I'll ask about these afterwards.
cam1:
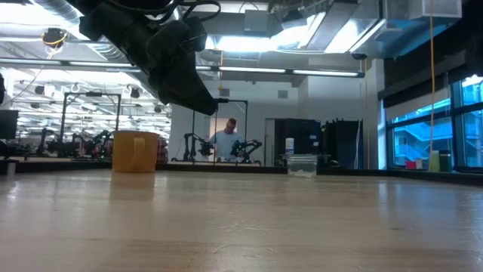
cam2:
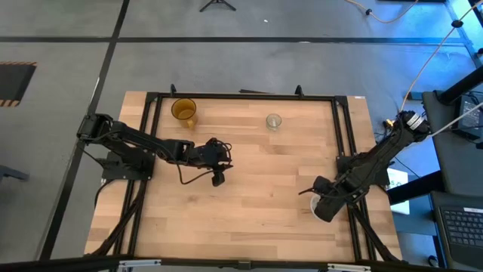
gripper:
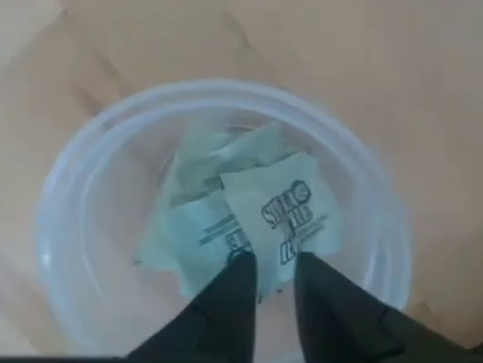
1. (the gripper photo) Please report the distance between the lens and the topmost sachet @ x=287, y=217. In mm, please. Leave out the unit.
130
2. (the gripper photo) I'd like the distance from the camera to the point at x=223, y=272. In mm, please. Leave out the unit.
83
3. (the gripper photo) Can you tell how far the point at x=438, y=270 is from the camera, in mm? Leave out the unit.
160
